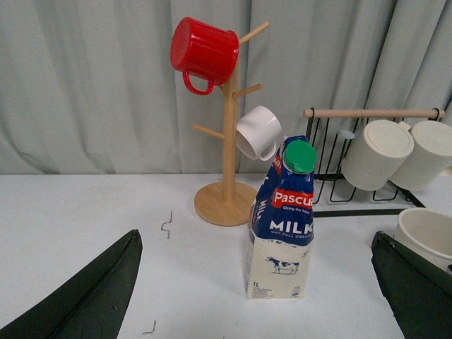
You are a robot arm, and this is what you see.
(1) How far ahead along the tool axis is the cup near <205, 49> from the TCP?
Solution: 29.6 cm
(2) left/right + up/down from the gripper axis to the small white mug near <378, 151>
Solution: 21.3 cm to the right; 10.6 cm down
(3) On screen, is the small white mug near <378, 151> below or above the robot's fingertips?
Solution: above
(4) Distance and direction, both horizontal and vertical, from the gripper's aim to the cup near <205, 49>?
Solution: 3.4 cm to the left; 2.9 cm up
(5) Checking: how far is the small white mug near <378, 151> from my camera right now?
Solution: 40.6 cm
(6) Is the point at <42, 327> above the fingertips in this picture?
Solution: no
